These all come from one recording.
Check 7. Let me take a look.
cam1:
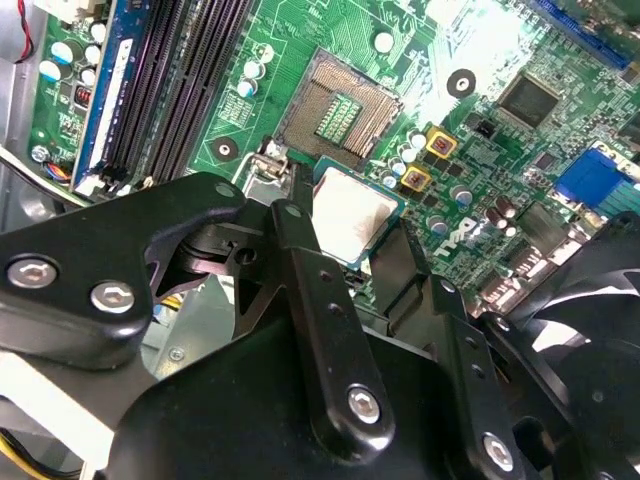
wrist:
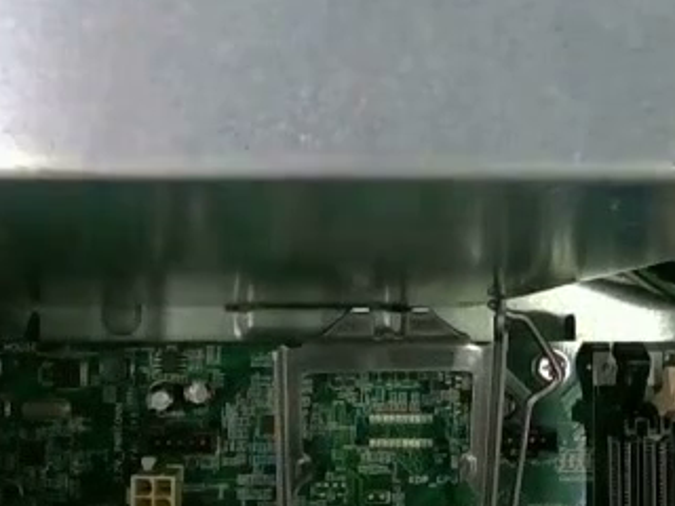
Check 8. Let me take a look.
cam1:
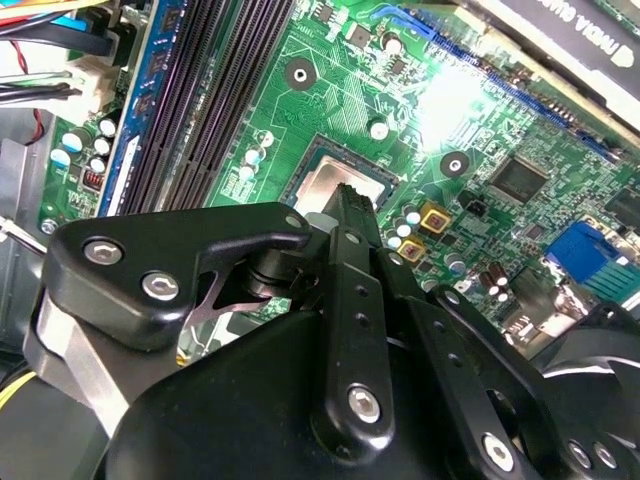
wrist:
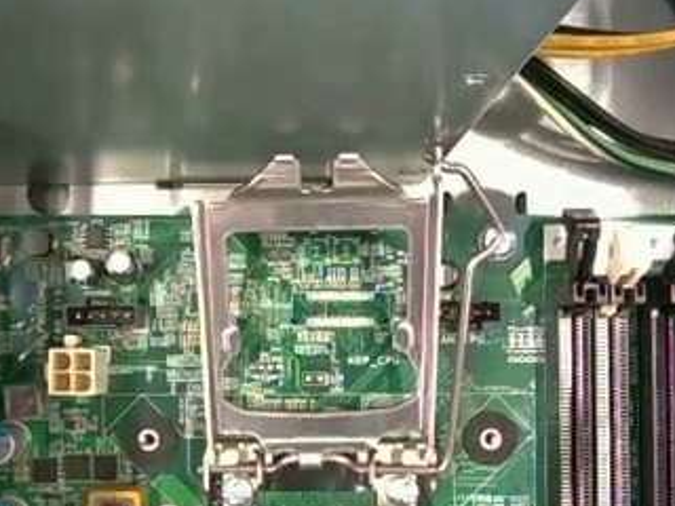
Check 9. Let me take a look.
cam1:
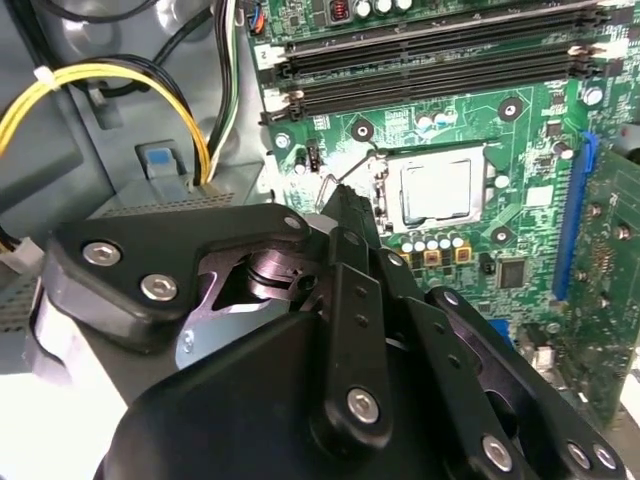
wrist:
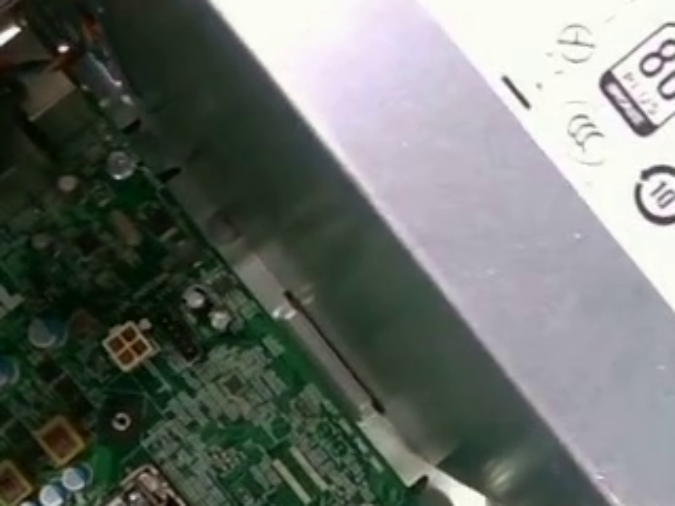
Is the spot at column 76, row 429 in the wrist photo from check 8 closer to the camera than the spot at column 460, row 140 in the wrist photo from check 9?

nope

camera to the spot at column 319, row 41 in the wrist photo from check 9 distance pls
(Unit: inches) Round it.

roughly 4 in

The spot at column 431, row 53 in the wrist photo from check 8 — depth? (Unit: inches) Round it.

roughly 4 in

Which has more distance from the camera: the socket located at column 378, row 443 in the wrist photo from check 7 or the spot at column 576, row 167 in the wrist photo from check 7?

the socket located at column 378, row 443 in the wrist photo from check 7

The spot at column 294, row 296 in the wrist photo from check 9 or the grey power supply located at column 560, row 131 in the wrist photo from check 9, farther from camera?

the spot at column 294, row 296 in the wrist photo from check 9

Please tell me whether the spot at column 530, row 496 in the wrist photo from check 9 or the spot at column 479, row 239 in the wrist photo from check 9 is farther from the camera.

the spot at column 530, row 496 in the wrist photo from check 9

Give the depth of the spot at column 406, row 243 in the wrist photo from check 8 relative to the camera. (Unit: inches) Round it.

roughly 7 in

